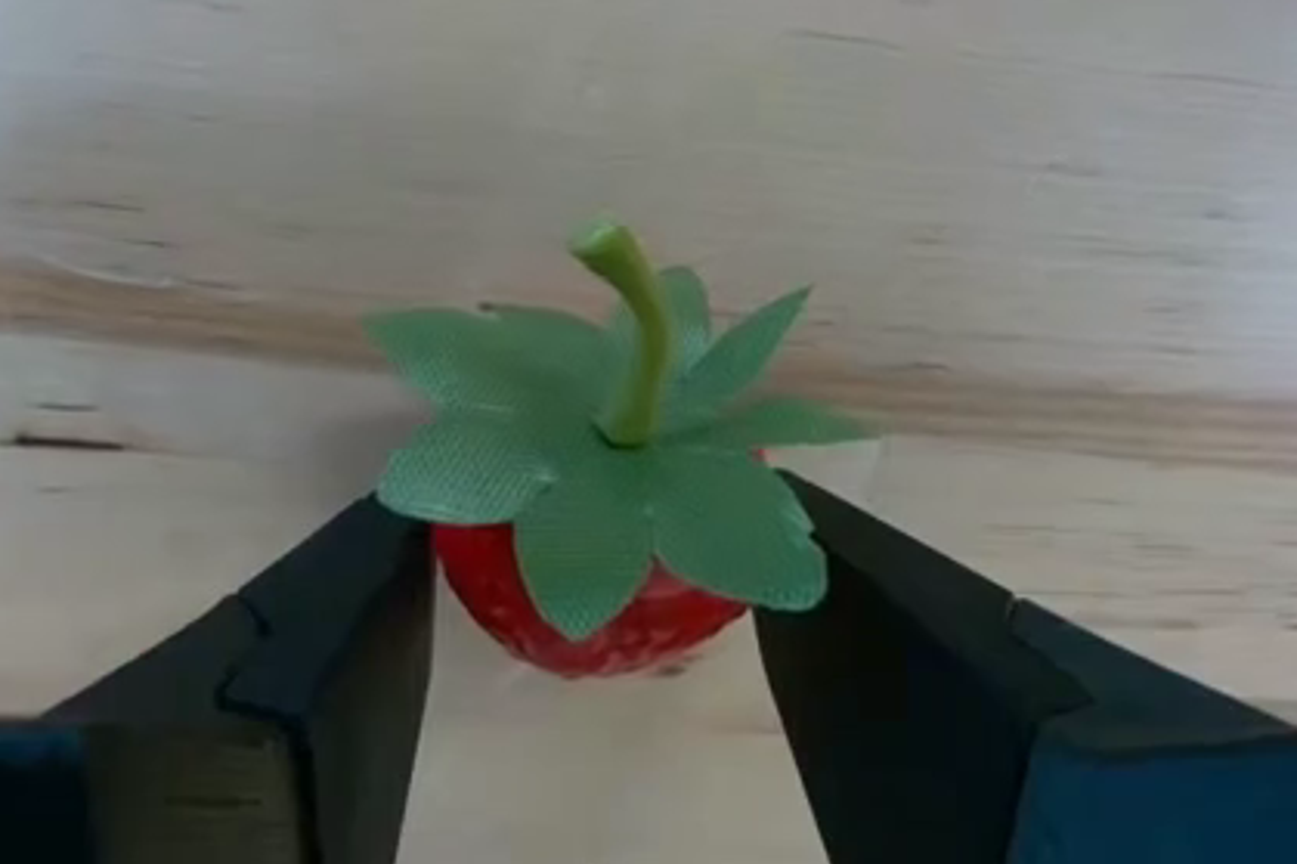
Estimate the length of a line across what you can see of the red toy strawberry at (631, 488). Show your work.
True span ≈ 3.4 cm
Edge pixels: (560, 315), (695, 645)
Span in pixels = √((695 − 560)² + (645 − 315)²) = 357 px
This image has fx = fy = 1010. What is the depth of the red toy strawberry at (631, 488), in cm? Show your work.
Distance from the camera = focal length × true span ÷ span in pixels = 1010 × 3.4 ÷ 357 = 9.6 cm
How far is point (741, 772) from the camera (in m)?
0.130
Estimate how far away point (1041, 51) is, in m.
0.098
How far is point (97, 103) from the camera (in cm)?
9.4
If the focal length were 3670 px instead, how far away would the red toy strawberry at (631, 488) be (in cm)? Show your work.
Distance from the camera = focal length × true span ÷ span in pixels = 3670 × 3.4 ÷ 357 = 35.0 cm
